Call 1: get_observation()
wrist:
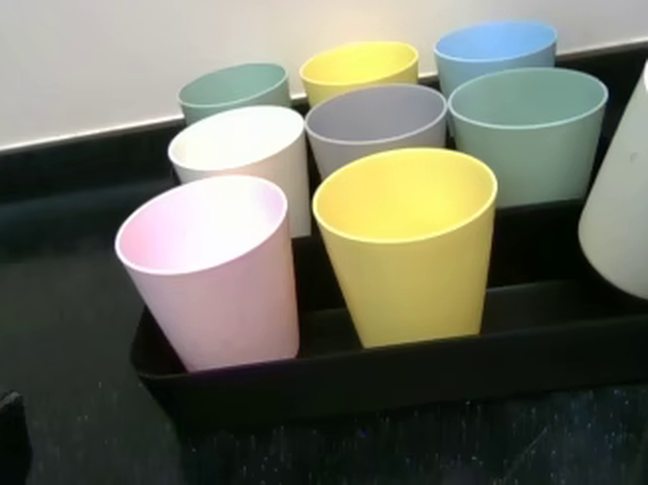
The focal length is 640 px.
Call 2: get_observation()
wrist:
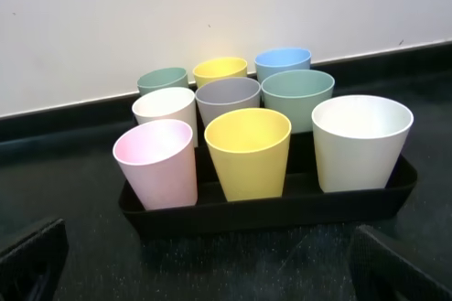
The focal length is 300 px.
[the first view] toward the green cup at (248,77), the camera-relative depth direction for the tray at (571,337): farther
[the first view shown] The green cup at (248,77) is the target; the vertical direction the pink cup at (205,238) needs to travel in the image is up.
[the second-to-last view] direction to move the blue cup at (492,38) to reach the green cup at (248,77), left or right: left
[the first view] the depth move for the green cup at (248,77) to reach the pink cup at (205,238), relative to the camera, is closer
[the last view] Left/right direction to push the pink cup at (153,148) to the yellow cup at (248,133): right.
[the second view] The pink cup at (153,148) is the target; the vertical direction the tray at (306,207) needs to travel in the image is up.
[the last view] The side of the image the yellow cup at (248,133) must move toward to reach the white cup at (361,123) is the right.
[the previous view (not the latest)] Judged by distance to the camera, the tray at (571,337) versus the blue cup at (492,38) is closer.
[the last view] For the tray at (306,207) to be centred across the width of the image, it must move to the left.
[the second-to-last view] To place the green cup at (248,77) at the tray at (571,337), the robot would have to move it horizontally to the right in the image.
